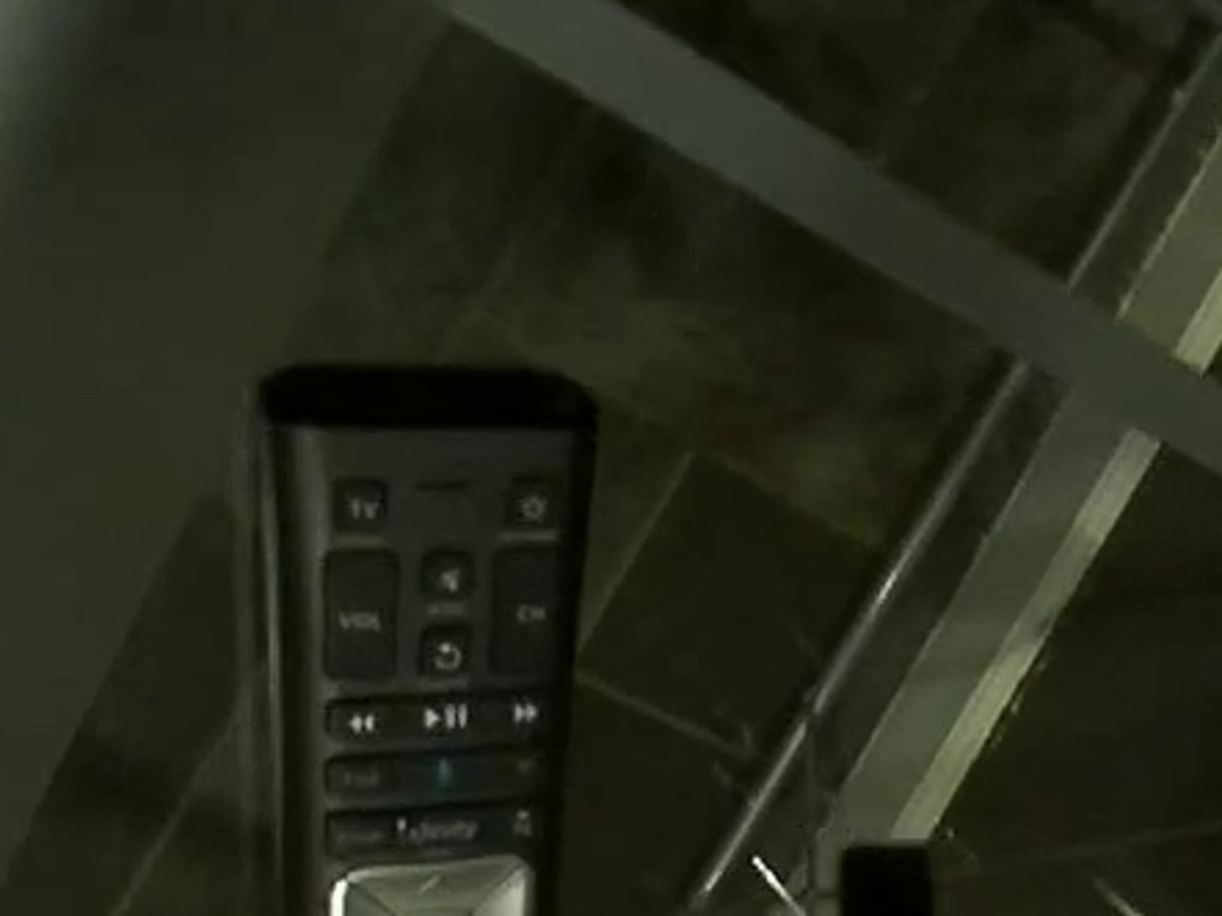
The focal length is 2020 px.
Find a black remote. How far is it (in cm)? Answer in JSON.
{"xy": [423, 464], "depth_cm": 30.8}
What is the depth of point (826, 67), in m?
0.347
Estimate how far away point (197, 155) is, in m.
0.308
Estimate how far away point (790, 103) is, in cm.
34.7
